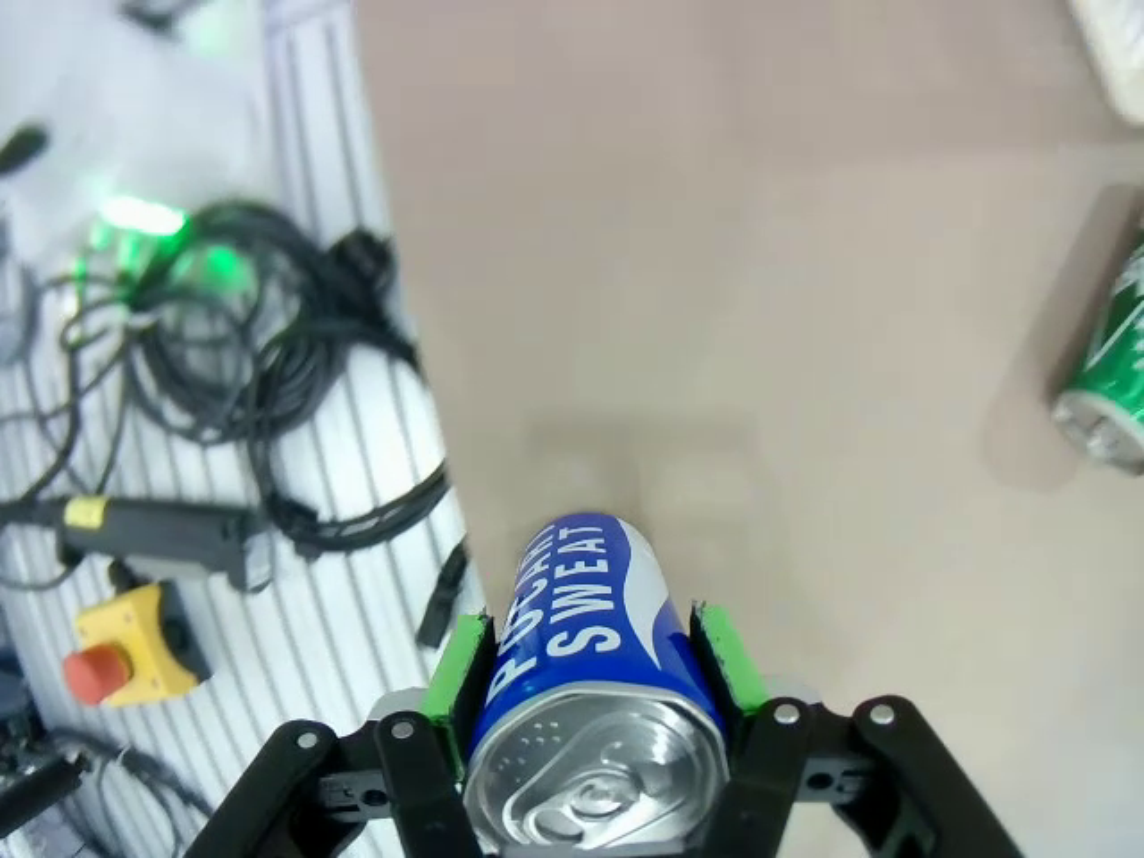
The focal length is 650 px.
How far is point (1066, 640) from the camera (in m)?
0.22
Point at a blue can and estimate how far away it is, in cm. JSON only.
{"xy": [583, 690], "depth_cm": 9.5}
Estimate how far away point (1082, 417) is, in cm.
20.0
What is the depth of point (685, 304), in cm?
22.5
